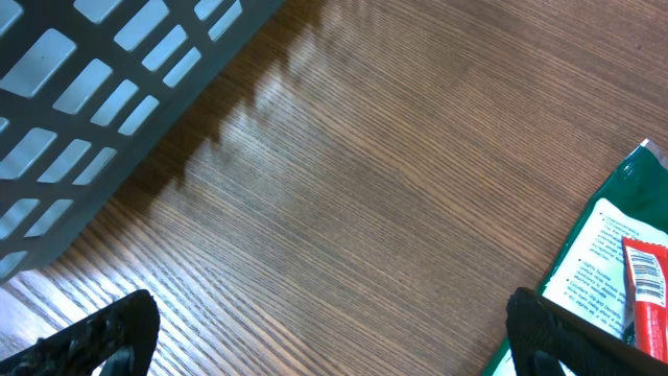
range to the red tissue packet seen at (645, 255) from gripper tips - 8 in
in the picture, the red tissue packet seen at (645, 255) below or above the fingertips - above
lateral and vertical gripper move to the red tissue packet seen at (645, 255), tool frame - right: 7 in; down: 2 in
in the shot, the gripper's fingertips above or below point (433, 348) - above
